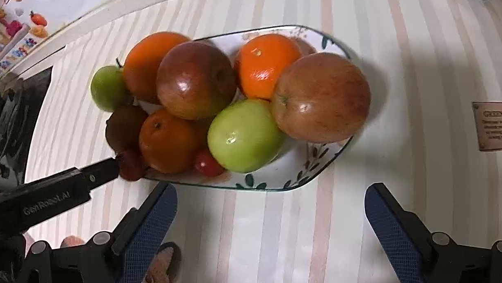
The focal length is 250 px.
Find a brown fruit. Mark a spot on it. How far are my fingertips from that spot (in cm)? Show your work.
Where the fingertips would meet: at (271, 185), depth ≈ 12.9 cm
Brown fruit: at (320, 98), depth ≈ 14.6 cm
Forward = object depth - fingertip depth = 14.6 - 12.9 = 1.7 cm
Right of the fingertips ≈ 2.9 cm
Down from the fingertips ≈ -4.6 cm
Distance = sqrt(forward^2 + right^2 + down^2) = sqrt(1.7^2 + 2.9^2 + (-4.6)^2) = 5.7 cm
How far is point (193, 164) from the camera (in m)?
0.208
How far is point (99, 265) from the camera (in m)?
0.055
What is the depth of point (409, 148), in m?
0.190
